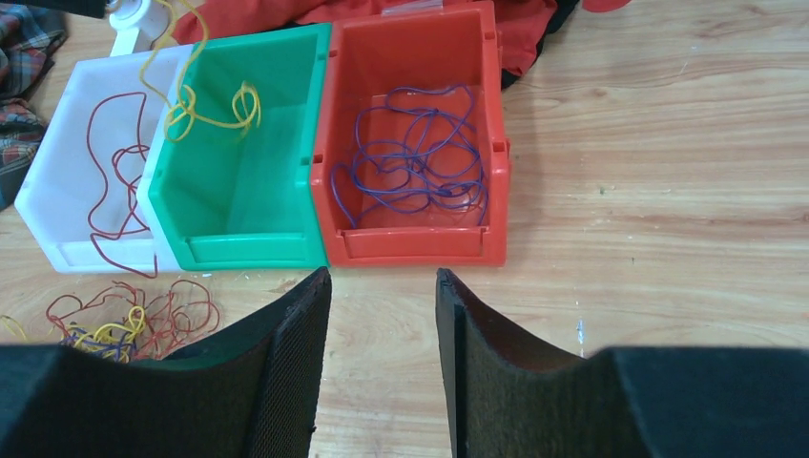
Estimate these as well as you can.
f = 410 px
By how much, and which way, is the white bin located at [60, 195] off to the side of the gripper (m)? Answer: Left: 0.273 meters.
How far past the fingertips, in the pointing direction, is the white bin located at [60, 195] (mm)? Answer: 152 millimeters.
